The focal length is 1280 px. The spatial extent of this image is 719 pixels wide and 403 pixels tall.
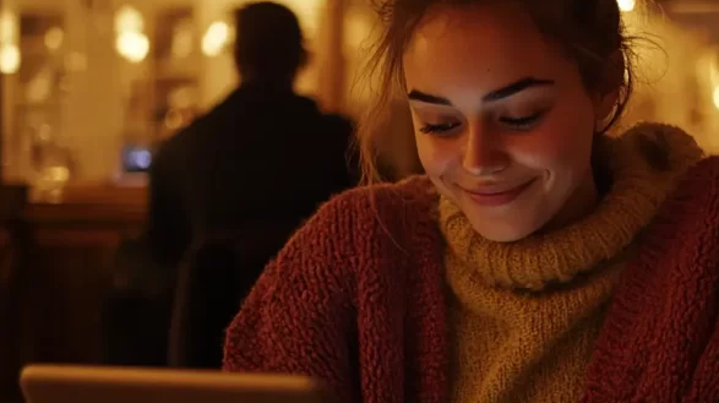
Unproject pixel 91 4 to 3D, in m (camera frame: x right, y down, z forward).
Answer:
(-1.51, -1.11, 7.34)

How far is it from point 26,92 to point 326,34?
1940 mm

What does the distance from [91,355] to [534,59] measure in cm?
292

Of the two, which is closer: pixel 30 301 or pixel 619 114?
pixel 619 114

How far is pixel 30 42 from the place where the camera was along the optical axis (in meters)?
7.32

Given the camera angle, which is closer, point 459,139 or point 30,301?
point 459,139

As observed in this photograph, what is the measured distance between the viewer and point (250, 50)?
9.92 ft

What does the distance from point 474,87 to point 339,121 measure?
1.89m

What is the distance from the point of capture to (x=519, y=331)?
123cm

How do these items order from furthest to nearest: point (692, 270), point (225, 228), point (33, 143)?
point (33, 143) → point (225, 228) → point (692, 270)

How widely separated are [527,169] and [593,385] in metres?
0.22

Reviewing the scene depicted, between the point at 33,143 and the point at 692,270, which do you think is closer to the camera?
the point at 692,270

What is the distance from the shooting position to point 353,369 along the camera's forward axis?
128 centimetres

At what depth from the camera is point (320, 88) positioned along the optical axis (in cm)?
629

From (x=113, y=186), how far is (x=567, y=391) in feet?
14.7

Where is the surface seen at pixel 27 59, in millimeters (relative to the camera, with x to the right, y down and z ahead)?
(-1860, -795, 7292)

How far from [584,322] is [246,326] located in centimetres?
34

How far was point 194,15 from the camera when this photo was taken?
283 inches

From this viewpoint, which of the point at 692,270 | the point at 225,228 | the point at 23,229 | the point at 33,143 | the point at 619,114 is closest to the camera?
the point at 692,270

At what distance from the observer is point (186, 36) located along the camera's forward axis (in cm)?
716

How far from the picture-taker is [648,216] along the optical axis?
1.22 m

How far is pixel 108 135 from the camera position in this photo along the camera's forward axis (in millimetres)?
7390

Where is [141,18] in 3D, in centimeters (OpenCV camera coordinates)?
(-122, -102, 726)
